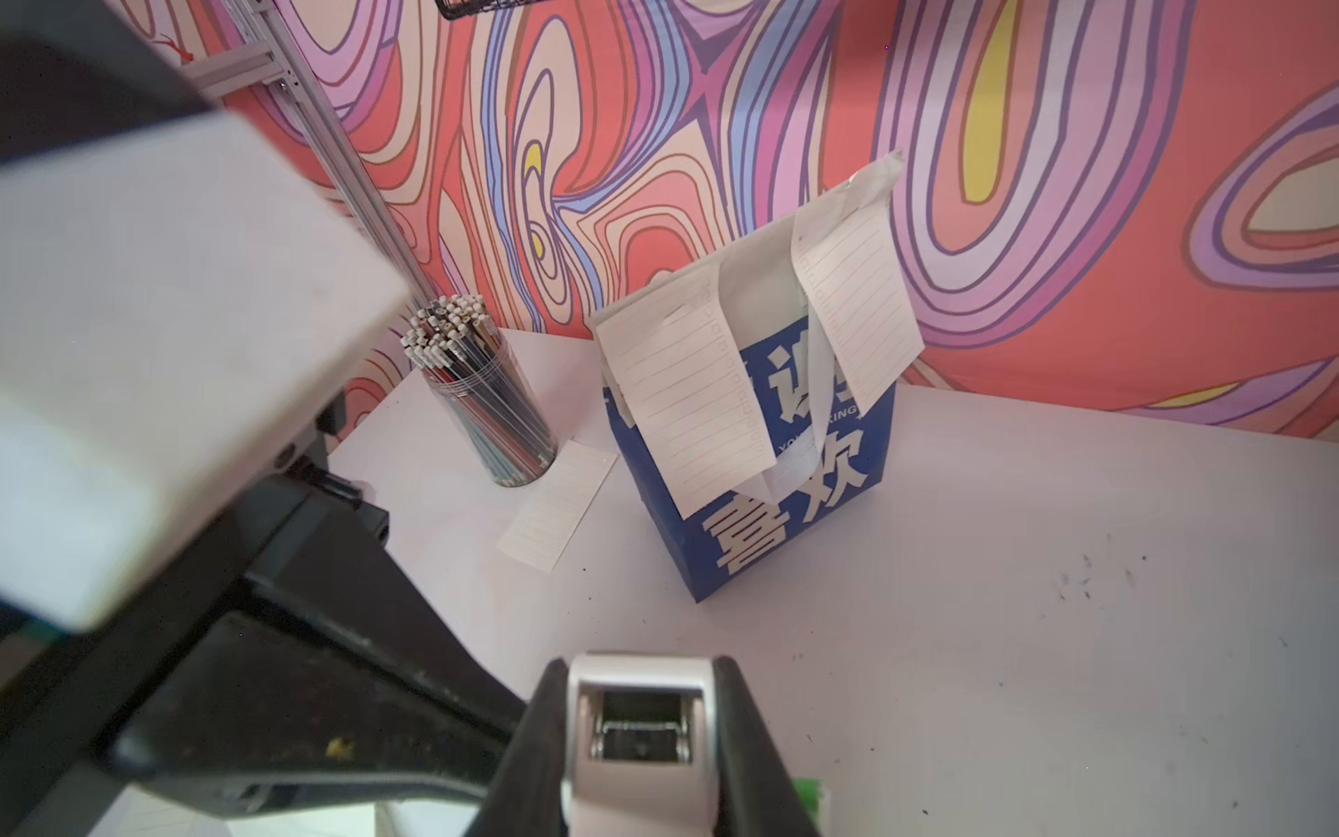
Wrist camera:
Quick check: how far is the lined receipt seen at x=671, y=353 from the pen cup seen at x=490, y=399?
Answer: 25 centimetres
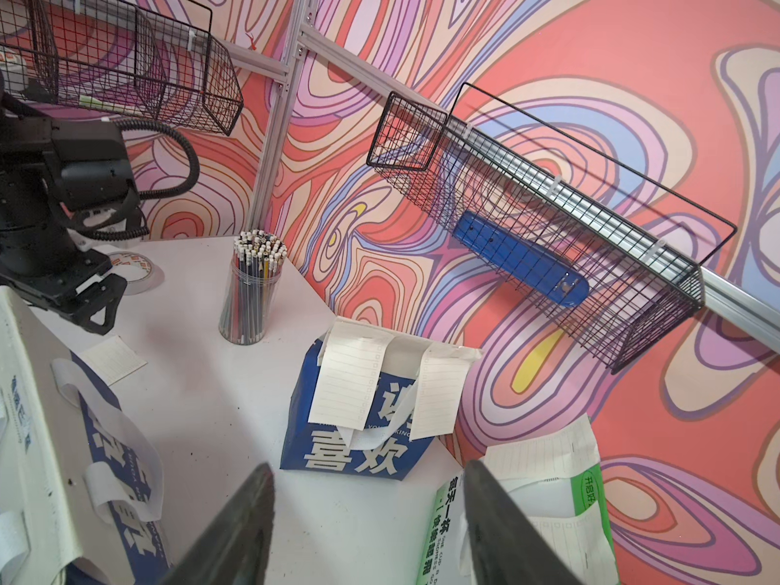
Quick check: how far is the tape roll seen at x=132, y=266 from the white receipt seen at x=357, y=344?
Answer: 51 centimetres
